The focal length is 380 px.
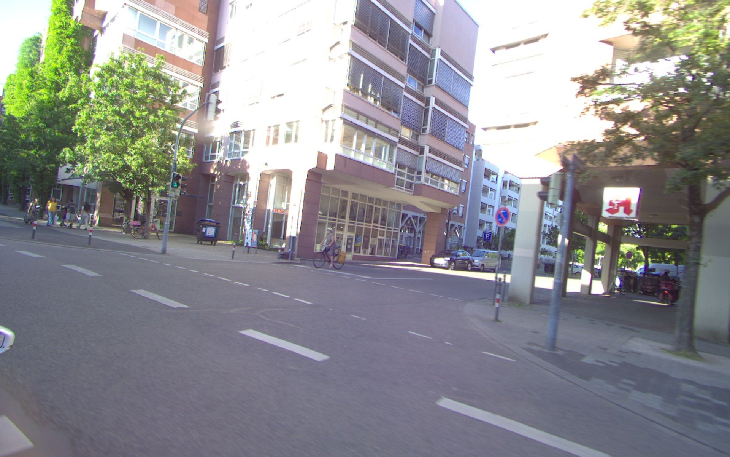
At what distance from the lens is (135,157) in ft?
62.3

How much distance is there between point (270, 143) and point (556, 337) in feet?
71.0

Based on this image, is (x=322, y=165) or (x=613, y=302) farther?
(x=322, y=165)

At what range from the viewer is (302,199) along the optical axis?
21.6 meters

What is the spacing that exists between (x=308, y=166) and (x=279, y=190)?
216 inches

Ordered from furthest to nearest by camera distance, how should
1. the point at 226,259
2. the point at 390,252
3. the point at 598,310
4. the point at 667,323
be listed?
the point at 390,252
the point at 226,259
the point at 598,310
the point at 667,323

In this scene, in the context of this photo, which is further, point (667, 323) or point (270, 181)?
point (270, 181)

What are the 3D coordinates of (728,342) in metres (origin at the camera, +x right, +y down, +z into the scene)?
(9.16, 2.54, 9.50)

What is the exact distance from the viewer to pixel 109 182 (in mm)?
25625

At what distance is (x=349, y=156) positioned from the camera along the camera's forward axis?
22011 mm

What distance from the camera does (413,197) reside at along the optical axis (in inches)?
1129

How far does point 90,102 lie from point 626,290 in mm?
35321

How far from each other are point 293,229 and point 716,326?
59.8 feet

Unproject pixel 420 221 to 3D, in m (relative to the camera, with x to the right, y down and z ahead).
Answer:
(7.40, -2.24, 51.81)

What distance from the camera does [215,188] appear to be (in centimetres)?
2903

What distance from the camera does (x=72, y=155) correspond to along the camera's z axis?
2059 cm

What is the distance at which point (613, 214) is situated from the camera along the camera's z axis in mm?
12349

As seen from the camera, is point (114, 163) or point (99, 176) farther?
point (99, 176)

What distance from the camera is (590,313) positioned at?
40.1ft

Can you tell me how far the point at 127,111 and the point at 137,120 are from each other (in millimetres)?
646

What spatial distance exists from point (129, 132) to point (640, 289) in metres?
35.6

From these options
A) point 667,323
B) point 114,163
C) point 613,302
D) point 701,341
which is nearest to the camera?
point 701,341

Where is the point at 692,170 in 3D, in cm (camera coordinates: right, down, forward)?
(667, -135, 768)
